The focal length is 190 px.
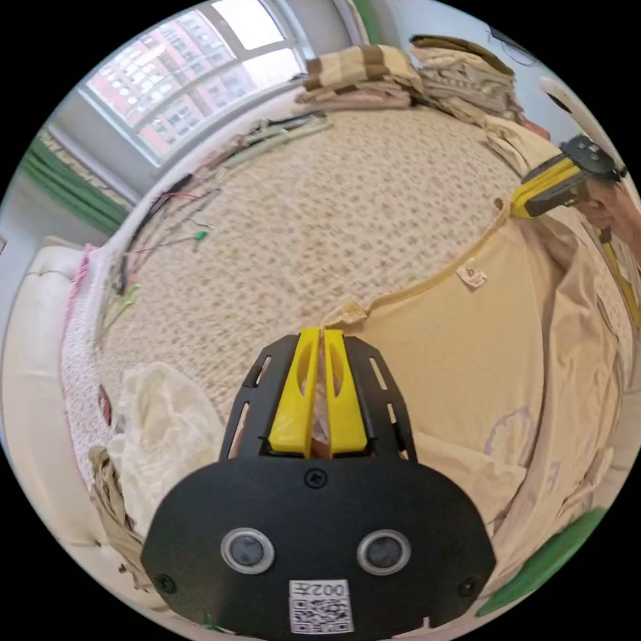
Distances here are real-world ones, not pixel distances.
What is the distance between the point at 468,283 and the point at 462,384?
11.1 centimetres

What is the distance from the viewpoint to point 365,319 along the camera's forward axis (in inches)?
7.77

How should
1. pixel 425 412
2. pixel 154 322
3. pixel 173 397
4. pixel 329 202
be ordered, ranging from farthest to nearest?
pixel 154 322 > pixel 329 202 > pixel 173 397 > pixel 425 412

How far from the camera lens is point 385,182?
249 mm

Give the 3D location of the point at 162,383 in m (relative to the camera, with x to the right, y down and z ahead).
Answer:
(-0.231, 0.089, 0.214)

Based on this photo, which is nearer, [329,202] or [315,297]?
[315,297]

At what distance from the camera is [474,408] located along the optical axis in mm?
142

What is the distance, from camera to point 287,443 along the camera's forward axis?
59 mm

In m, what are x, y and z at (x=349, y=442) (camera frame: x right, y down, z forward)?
(0.010, 0.043, 0.059)

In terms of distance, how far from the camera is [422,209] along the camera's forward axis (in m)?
0.219

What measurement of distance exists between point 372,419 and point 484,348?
0.175 metres

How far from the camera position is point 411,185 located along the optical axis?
9.27 inches

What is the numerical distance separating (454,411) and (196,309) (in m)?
0.380

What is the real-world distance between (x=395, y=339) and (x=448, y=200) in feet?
0.737

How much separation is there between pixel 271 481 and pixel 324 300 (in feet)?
0.632

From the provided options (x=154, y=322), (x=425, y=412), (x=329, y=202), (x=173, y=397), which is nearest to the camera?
(x=425, y=412)

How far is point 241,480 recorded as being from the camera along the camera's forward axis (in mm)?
41

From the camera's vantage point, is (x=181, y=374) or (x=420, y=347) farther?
(x=181, y=374)

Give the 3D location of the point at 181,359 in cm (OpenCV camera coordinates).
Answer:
(-22.8, 6.2, 26.2)

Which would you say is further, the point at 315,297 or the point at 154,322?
the point at 154,322

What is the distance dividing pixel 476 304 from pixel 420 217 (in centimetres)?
13.4

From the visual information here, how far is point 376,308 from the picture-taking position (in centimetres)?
19.8

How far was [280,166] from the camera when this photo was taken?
0.336 meters
